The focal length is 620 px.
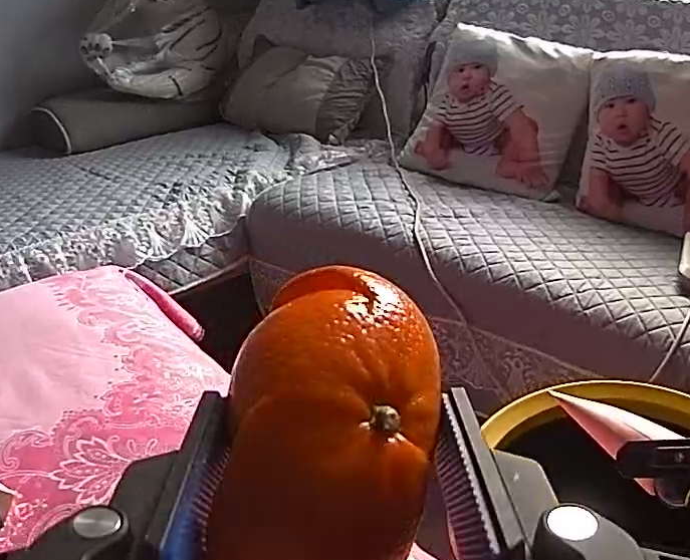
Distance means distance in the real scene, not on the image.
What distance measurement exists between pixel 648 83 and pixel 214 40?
1426 millimetres

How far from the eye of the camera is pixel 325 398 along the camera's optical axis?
0.099m

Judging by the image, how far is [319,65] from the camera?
5.663 ft

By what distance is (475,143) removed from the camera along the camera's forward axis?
51.71 inches

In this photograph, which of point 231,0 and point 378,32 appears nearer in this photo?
point 378,32

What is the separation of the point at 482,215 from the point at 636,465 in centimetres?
92.1

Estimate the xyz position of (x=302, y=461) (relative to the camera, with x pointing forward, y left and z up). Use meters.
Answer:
(0.096, 0.007, -0.029)

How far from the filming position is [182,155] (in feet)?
5.278

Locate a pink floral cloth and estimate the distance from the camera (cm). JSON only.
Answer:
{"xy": [96, 399], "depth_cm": 43.8}

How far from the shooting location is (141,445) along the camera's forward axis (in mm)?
397

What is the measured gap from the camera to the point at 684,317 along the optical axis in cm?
77.4

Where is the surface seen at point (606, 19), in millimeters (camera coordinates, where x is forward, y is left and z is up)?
(1297, -632, 619)

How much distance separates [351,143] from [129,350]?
1.250m

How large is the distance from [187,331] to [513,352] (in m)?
0.479

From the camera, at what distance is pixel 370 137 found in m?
1.662

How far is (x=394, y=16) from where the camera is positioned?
1.694 metres

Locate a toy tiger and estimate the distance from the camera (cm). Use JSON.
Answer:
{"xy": [162, 28], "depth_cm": 179.3}

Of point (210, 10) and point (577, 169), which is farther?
point (210, 10)

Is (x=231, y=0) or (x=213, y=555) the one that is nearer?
(x=213, y=555)

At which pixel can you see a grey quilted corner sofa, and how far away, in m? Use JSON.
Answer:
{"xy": [538, 259], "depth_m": 0.951}
